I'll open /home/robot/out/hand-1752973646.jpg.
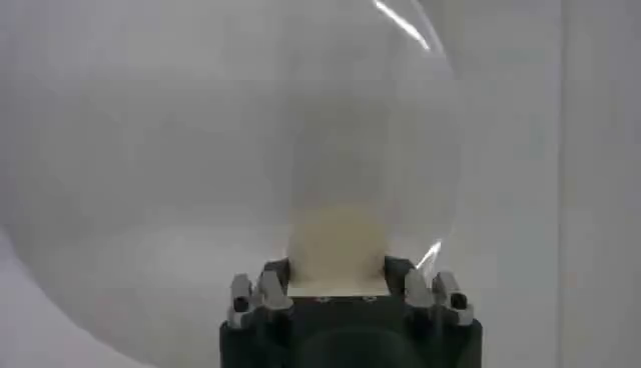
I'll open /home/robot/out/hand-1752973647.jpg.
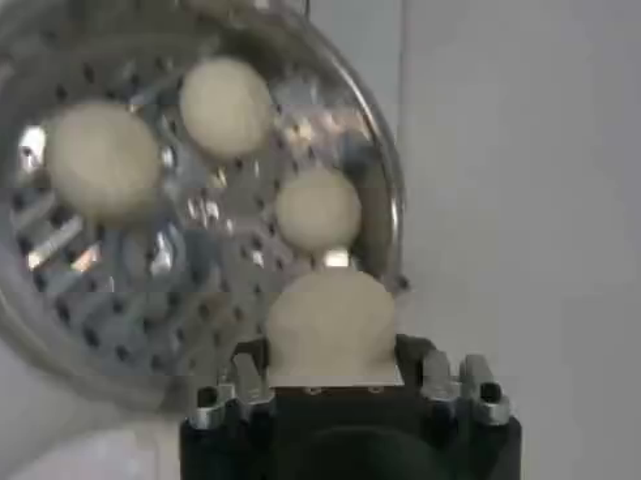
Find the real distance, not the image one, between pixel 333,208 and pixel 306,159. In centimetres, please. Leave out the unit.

7.0

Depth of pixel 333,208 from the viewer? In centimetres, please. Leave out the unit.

33.5

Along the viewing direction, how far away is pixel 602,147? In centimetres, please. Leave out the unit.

68.3

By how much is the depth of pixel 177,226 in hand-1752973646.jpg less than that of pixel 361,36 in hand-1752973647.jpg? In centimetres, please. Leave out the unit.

43.6

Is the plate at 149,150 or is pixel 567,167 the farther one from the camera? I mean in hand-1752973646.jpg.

pixel 567,167

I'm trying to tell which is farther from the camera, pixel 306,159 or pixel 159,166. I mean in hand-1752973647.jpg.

pixel 306,159

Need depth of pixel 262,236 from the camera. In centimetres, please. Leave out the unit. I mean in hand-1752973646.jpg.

23.1

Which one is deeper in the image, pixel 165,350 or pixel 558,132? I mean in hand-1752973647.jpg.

pixel 558,132

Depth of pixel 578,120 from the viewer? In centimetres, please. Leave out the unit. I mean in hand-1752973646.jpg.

30.4

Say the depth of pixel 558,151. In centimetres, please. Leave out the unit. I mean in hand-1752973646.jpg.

30.4

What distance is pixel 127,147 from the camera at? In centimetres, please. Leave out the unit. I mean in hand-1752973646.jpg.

20.7

